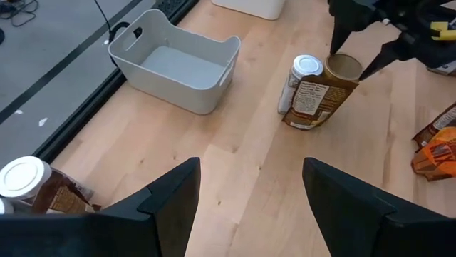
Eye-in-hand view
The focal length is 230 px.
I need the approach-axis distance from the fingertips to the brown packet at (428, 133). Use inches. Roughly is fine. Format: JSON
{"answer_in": 10}
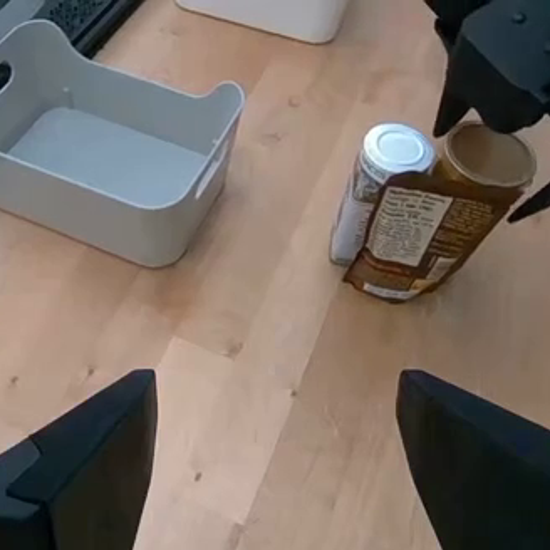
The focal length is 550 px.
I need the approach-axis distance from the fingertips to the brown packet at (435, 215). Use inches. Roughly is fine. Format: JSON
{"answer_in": 9}
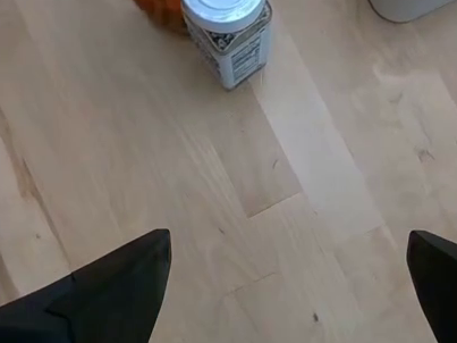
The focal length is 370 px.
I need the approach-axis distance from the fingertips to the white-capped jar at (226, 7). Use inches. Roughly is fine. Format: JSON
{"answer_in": 4}
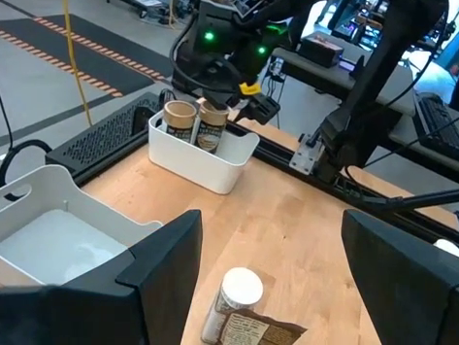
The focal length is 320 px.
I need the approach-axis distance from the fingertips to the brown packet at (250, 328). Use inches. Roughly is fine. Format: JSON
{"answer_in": 6}
